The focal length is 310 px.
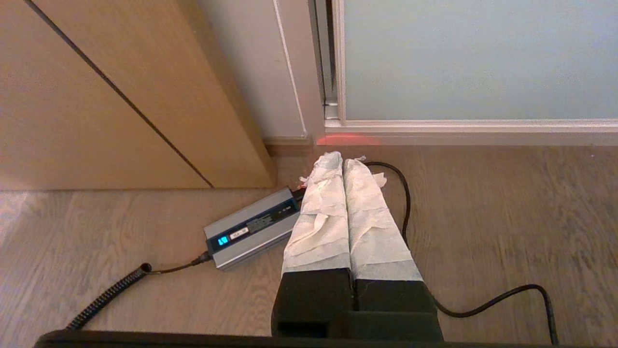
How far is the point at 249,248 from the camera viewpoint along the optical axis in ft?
2.284

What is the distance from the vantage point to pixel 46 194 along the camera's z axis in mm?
881

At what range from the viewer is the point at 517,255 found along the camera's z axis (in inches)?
26.76

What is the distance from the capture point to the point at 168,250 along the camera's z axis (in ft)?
2.526

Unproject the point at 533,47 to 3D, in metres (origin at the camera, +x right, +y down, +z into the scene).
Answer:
(0.397, -0.228, 0.548)

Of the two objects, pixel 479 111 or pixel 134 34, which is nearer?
pixel 134 34

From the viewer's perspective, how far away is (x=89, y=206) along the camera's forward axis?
33.28 inches

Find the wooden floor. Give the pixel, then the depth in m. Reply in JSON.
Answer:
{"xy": [506, 208], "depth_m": 0.726}

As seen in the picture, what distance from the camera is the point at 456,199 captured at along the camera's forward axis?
2.449 feet

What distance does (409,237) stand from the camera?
2.354 feet

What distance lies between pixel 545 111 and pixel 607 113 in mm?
132

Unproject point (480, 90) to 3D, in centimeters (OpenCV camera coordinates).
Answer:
(36.3, -18.2, 65.8)

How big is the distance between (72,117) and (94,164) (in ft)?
0.640

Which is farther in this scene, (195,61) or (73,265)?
(73,265)

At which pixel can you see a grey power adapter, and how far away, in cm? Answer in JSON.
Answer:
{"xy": [254, 227], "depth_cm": 71.5}

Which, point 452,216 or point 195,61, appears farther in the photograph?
point 452,216

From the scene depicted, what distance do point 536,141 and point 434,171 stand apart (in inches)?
10.34

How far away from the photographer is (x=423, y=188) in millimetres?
766

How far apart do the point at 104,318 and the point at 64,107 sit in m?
0.496
